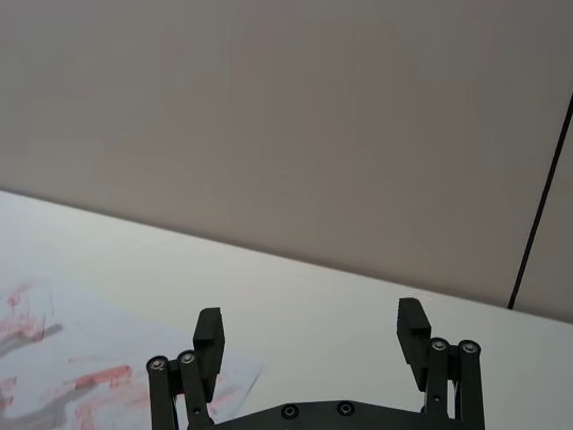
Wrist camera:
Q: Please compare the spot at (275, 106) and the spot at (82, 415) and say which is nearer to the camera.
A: spot at (82, 415)
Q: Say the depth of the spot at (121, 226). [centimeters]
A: 54.4
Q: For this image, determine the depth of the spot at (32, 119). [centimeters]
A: 56.8
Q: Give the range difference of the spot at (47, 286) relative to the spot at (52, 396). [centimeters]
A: 11.5
